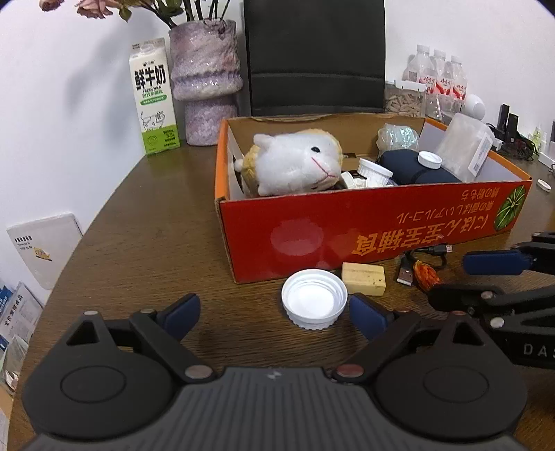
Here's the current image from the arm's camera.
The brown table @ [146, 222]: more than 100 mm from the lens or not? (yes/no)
yes

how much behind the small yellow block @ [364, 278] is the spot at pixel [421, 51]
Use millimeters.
about 253 mm

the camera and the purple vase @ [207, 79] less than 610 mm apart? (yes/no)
yes

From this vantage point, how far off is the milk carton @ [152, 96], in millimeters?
about 397 mm

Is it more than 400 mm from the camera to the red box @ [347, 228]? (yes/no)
no

